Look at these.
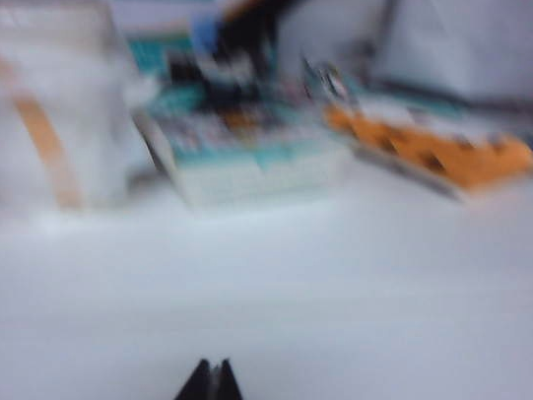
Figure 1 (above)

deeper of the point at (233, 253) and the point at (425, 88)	the point at (425, 88)
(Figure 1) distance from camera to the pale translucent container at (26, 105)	23.2 centimeters
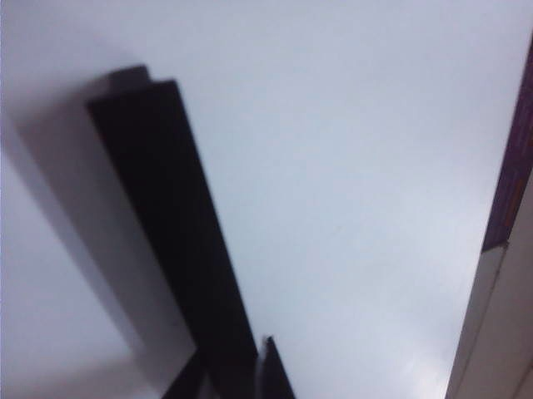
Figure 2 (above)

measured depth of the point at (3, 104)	7.4 centimeters
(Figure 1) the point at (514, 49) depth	48.9 centimeters
